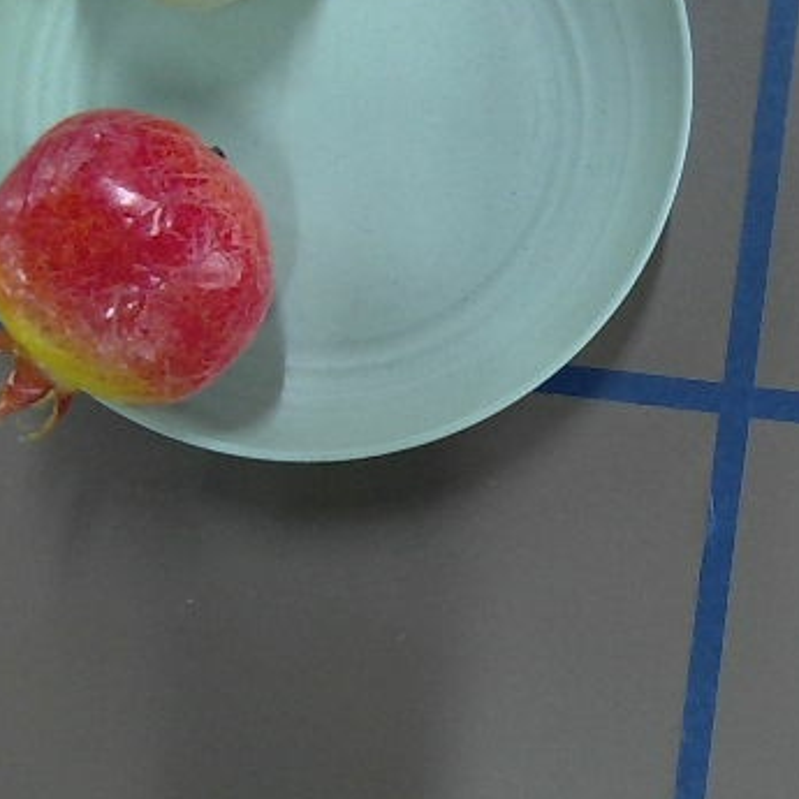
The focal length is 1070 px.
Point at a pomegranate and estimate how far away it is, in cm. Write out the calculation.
Location: (126, 255)
Endpoints: (120, 110), (120, 404)
Size in the image = 404 − 110 = 294 px
True size ≈ 7.8 cm
Depth = focal length × true size / size in the image = 1070 × 7.8 / 294 = 28.4 cm
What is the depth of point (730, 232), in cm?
35.3
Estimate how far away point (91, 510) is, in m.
0.35
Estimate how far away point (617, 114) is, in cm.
33.9
